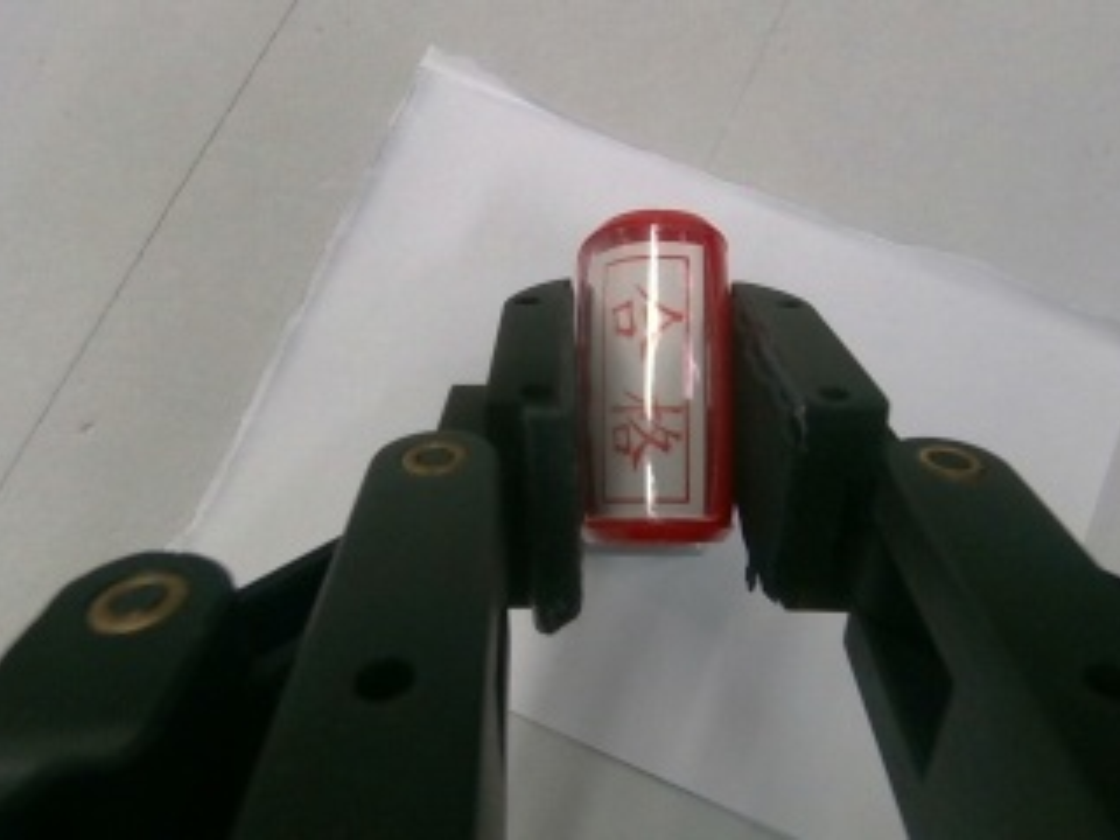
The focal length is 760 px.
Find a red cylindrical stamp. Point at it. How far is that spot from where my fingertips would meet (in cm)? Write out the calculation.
Where the fingertips would meet: at (632, 387), depth ~ 10.8 cm
Red cylindrical stamp: at (652, 379), depth ~ 10.4 cm
Forward = object depth - fingertip depth = 10.4 - 10.8 = -0.4 cm
Right of the fingertips ~ 0.3 cm
Down from the fingertips ~ -0.1 cm
Straight-line distance = sqrt(forward**2 + right**2 + down**2) = sqrt((-0.4)**2 + 0.3**2 + (-0.1)**2) = 0.5 cm
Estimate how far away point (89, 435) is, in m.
0.14
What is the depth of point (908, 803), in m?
0.07
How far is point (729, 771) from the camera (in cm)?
13.3
